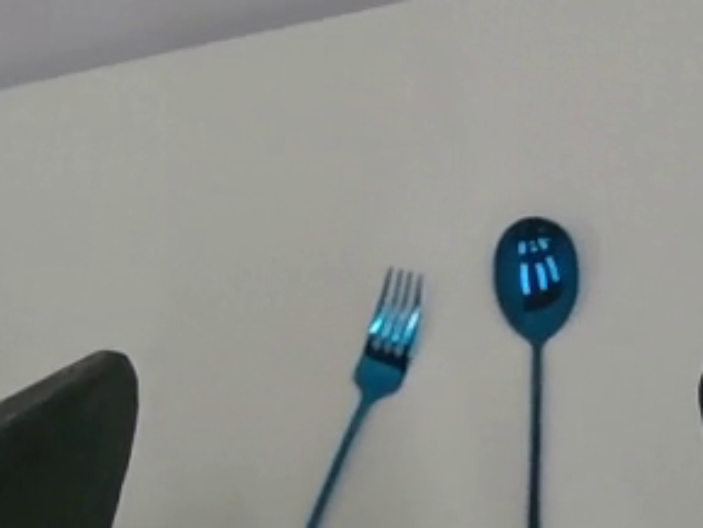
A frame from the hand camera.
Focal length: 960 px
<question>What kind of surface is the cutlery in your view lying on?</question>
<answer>It is lying on a plain, pale, flat surface.</answer>
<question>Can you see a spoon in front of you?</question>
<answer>Yes, a blue one.</answer>
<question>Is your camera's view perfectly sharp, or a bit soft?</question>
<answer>A bit soft.</answer>
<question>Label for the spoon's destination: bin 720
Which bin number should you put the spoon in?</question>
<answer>Bin 720</answer>
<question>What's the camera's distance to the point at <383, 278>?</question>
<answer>0.461 metres.</answer>
